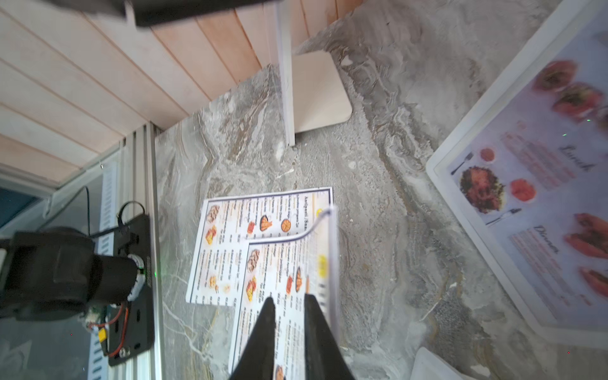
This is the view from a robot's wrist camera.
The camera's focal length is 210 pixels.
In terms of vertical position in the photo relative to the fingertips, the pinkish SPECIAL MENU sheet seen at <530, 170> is further up.
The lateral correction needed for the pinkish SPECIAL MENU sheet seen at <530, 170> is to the right.
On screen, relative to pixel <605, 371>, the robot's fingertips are higher.
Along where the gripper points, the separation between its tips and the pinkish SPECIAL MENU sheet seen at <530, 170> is 7.9 centimetres.
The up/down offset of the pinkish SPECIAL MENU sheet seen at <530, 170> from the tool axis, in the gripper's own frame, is 3.0 centimetres up.
